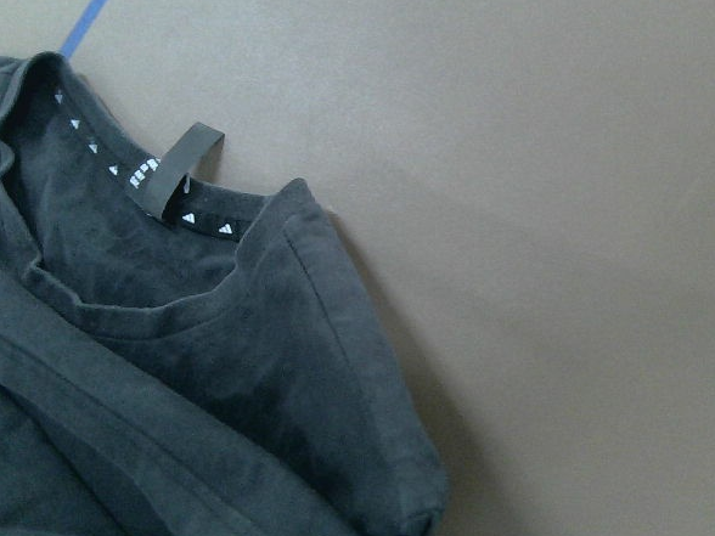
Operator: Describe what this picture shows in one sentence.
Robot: A dark grey garment with small white logos inside its neckline lies partly folded on a plain tan surface, with a bit of a blue line at the top left.
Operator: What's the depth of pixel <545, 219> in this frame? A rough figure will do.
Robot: 230 mm
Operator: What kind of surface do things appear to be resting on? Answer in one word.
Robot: Table
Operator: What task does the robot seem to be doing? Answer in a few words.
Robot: Possibly folding or handling clothing
